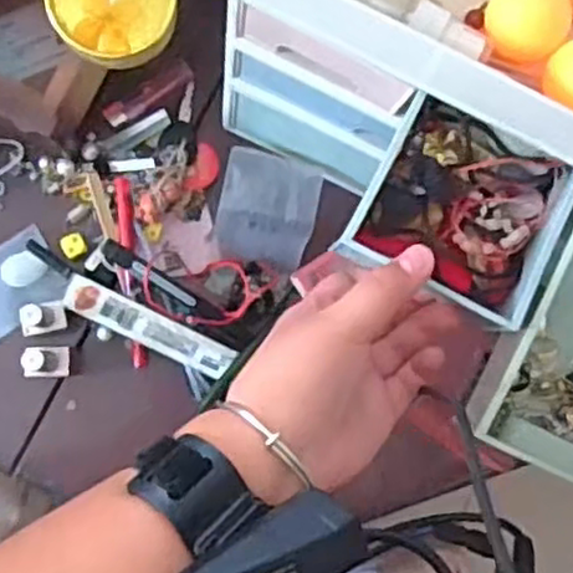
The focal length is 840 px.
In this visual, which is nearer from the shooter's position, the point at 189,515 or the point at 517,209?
the point at 189,515

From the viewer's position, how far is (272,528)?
0.333 metres

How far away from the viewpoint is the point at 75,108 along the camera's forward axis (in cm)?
64.0

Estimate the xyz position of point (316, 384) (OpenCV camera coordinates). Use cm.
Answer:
(1.3, 4.4, 38.0)

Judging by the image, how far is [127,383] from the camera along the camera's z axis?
25.92 inches

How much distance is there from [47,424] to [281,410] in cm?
32.2

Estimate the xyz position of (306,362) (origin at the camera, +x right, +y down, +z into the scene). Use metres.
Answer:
(0.009, 0.034, 0.380)

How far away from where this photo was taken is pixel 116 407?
654 mm

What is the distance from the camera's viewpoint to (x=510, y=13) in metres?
0.388

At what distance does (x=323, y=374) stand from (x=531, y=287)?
0.399 ft

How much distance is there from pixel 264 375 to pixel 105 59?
26.9cm

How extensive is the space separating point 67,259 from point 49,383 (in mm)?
96

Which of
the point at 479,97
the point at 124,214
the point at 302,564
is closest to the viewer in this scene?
the point at 302,564

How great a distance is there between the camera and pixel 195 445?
0.362 metres

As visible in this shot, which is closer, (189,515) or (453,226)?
(189,515)

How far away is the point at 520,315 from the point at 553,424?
8.2 centimetres

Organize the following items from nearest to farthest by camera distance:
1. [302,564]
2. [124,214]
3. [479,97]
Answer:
1. [302,564]
2. [479,97]
3. [124,214]

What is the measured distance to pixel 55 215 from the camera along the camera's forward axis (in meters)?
0.657

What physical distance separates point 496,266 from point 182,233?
28.9 cm

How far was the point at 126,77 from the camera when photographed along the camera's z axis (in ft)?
2.138

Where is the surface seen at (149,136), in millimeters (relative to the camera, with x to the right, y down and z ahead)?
(-108, -119, 659)

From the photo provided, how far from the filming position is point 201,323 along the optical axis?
63.5cm

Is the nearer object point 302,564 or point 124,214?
point 302,564
